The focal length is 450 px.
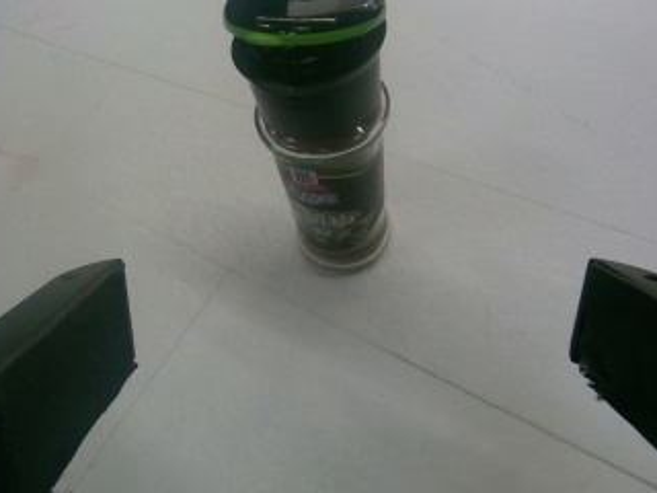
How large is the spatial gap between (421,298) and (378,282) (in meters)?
0.019

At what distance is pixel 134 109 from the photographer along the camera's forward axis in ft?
0.886

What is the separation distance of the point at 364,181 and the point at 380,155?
0.010 metres

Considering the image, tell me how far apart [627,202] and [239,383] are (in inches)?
7.30

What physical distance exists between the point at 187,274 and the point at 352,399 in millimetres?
94

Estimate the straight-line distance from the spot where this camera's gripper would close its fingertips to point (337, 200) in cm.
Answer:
4.6

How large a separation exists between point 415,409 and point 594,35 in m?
0.236

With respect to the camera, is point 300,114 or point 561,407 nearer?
point 300,114

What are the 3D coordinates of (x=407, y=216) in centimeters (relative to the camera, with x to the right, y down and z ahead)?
(3.6, -1.4, 20.9)

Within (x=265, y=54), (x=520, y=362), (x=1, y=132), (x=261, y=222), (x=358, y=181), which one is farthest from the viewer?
(x=1, y=132)

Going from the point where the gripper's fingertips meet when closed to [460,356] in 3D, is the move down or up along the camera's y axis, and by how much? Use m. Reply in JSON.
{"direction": "down", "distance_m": 0.036}

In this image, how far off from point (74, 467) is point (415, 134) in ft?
0.702

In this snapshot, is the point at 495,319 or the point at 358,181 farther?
the point at 495,319

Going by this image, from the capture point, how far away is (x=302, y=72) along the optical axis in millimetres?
108

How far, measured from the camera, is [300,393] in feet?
0.568

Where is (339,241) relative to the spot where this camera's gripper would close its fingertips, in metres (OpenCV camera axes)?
(0.000, -0.008, 0.063)

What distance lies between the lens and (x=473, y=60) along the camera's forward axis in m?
0.260

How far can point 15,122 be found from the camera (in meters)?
0.277

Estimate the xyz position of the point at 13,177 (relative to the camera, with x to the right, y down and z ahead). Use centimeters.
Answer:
(-18.5, -4.0, 25.2)

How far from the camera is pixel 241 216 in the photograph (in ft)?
0.718

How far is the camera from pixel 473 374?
0.560 ft

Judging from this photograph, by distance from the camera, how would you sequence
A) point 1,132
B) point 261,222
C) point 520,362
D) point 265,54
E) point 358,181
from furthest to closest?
point 1,132, point 261,222, point 520,362, point 358,181, point 265,54

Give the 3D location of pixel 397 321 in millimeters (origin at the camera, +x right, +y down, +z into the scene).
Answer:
(28, 31, 184)

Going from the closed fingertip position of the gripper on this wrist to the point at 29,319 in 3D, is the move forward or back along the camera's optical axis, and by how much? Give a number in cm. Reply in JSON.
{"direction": "back", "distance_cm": 4.7}

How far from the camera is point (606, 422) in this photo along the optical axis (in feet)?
0.521

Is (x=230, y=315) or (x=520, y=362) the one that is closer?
(x=520, y=362)

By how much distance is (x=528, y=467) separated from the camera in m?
0.154
